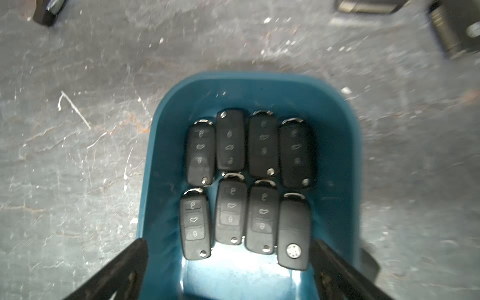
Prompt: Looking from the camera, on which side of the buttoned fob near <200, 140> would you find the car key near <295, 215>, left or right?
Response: right

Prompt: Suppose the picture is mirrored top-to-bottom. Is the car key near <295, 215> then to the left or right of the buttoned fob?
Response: right

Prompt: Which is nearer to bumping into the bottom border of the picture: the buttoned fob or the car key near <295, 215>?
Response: the car key

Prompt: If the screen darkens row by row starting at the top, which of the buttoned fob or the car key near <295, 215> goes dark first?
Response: the buttoned fob

